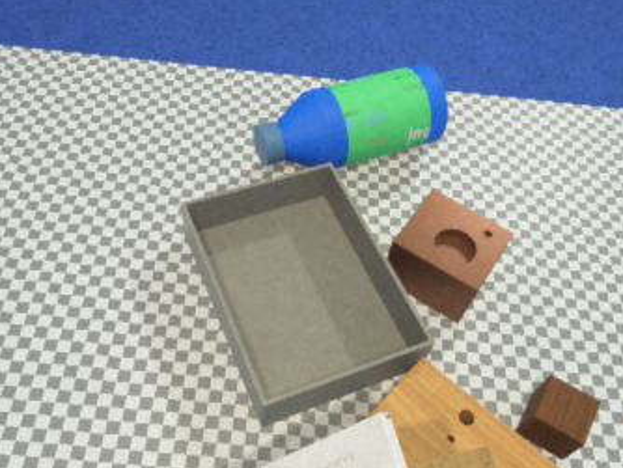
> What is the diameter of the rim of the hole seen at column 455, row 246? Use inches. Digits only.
1.1
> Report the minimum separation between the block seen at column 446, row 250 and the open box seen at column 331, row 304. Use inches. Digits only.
0.2
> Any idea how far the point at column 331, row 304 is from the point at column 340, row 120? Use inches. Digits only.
5.1
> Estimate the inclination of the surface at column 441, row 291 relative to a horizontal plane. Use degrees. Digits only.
90
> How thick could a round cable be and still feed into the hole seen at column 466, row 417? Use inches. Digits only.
0.4
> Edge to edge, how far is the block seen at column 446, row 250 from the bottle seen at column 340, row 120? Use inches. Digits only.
2.2
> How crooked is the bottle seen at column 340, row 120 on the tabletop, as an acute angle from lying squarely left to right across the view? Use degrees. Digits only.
24
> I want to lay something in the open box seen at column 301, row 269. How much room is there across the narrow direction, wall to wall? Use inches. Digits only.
4.1
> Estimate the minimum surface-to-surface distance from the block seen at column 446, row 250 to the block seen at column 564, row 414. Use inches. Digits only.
2.5
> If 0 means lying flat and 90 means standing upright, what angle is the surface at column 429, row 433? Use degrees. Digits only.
0
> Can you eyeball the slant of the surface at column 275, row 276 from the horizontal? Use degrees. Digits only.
0
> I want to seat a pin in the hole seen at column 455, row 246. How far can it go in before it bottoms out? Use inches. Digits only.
0.3
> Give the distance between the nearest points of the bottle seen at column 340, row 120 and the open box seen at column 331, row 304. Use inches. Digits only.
0.2
